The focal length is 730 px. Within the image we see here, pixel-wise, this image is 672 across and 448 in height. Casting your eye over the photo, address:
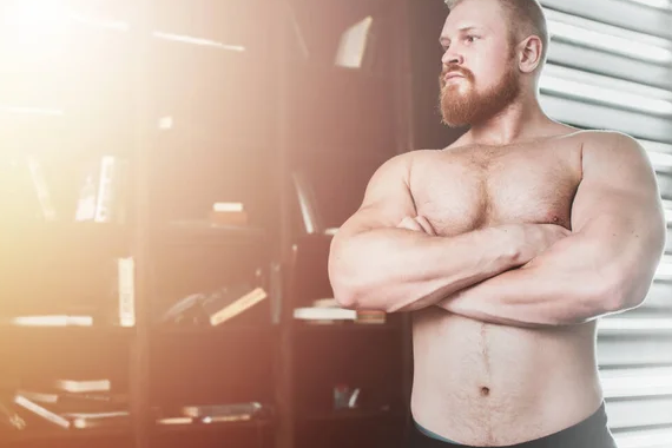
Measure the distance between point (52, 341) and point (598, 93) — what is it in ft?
7.77

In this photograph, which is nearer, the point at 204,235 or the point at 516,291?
the point at 516,291

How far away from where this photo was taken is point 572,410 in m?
1.58

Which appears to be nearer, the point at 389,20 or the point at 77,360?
the point at 77,360

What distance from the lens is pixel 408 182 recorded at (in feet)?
5.97

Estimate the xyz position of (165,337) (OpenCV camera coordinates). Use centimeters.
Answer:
(-57, 38, 246)

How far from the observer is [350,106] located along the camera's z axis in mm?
2896

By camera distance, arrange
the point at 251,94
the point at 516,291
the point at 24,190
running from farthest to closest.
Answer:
the point at 251,94, the point at 24,190, the point at 516,291

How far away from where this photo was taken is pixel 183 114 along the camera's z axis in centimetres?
259

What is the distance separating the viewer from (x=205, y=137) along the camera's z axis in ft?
8.43

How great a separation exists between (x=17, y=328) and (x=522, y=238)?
1.55m

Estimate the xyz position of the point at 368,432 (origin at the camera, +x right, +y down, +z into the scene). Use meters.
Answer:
(0.12, 0.78, 2.74)

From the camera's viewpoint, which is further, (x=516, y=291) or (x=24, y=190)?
(x=24, y=190)

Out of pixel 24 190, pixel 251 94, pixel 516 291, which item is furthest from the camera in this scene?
pixel 251 94

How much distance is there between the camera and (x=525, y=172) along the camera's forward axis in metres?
1.72

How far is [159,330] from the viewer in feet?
7.89

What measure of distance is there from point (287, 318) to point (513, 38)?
1.25 m

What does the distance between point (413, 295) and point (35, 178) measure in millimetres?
1364

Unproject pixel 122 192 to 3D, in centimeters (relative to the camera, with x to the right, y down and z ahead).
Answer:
(-70, -10, 239)

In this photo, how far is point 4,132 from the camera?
2349mm

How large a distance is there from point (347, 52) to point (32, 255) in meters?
1.39

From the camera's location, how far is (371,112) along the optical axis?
2925 millimetres

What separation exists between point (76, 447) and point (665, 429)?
2.41 metres
